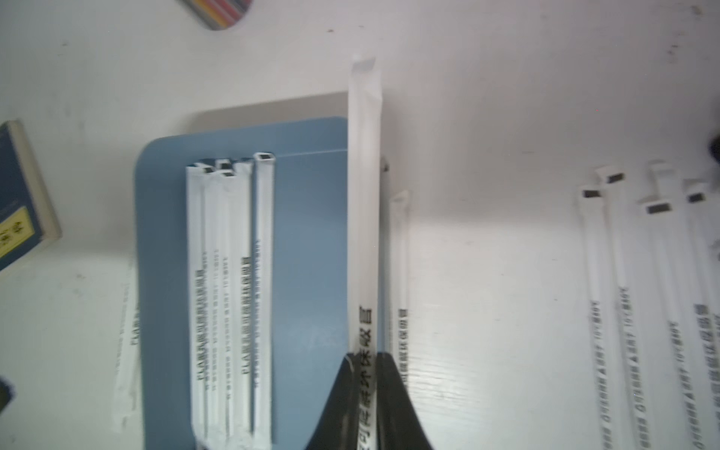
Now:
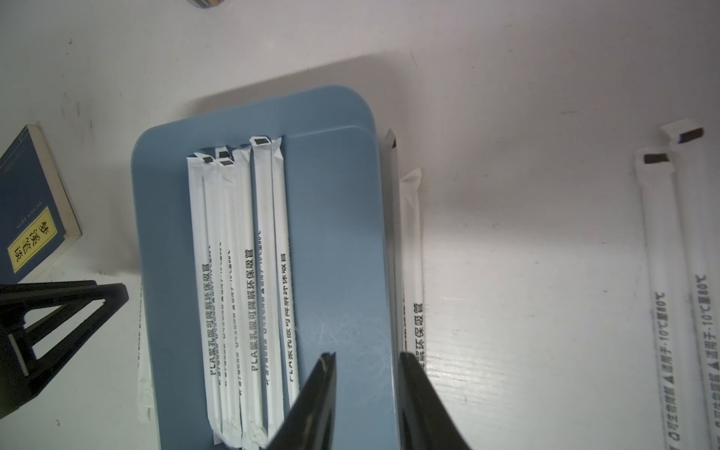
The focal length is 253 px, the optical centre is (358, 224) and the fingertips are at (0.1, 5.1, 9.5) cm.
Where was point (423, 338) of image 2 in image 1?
[406, 340]
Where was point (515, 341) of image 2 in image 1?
[485, 342]
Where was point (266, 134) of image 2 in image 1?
[270, 151]
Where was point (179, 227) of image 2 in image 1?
[174, 232]
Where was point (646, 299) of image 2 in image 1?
[585, 306]
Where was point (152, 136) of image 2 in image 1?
[155, 147]
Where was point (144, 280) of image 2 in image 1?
[139, 284]
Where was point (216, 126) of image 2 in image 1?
[219, 142]
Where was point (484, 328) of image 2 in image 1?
[459, 331]
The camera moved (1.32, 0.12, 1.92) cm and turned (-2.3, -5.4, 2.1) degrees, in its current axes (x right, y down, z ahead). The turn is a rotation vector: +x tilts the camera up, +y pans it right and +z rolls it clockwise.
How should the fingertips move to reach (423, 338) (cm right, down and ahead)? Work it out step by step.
In image 1: (406, 340)
Lens distortion: small
Without the rotation = (406, 340) rotated by (2.3, 5.4, -2.1) degrees = (434, 328)
Parallax in x = 434 - 423 = 11 px
Pixels from centre = 434 - 358 = 76 px
Depth = (focal length · move right - pixels from centre · move ahead) / parallax = (253 · 1.32 - 76 · 1.92) / 11 = (333.96 - 145.92) / 11 = 188.04 / 11 = 17.1 cm
Right of the camera ≈ 4.3 cm
Down from the camera ≈ 7.2 cm
Offset = (right, down, depth) - fingertips = (4.3, 7.2, 17.1) - (0.1, 5.1, 9.5) = (4.2, 2.1, 7.6) cm
If I closed now, would that point be between the fingertips? no
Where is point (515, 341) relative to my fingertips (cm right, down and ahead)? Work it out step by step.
In image 1: (485, 342)
Lens distortion: small, but non-square pixels can throw off triangulation
Depth ≈ 15.3 cm
Right of the camera ≈ 9.5 cm
Down from the camera ≈ 6.6 cm
Offset = (right, down, depth) - fingertips = (9.5, 6.6, 15.3) - (0.1, 5.1, 9.5) = (9.4, 1.5, 5.8) cm
If I closed now, would that point be between the fingertips? no
